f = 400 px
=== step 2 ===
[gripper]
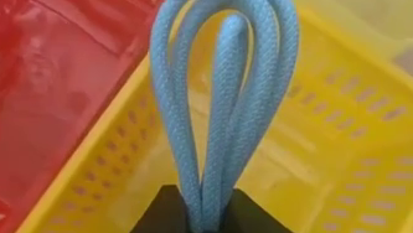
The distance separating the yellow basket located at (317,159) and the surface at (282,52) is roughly 13 centimeters.
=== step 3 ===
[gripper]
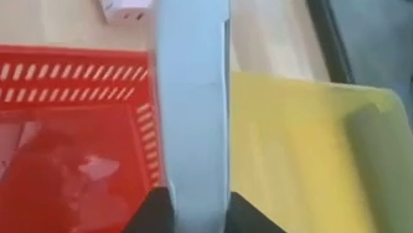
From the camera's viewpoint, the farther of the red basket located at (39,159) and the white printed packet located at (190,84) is the red basket.
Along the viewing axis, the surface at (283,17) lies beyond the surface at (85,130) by 20 centimeters.
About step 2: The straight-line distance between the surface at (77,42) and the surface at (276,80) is 14 centimeters.
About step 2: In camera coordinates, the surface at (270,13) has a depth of 9 centimeters.
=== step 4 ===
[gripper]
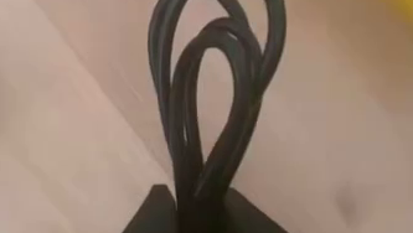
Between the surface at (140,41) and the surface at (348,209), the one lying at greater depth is the surface at (140,41).
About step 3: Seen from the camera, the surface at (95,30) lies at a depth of 31 centimeters.
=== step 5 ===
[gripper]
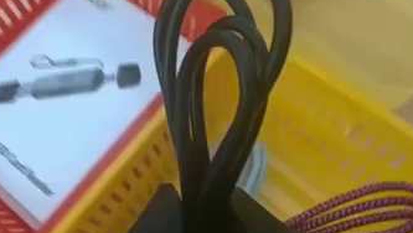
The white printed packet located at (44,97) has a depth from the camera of 20 centimeters.
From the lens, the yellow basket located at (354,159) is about 21 centimeters away.
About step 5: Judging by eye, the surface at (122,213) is 19 centimeters from the camera.
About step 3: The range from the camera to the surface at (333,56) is 49 centimeters.
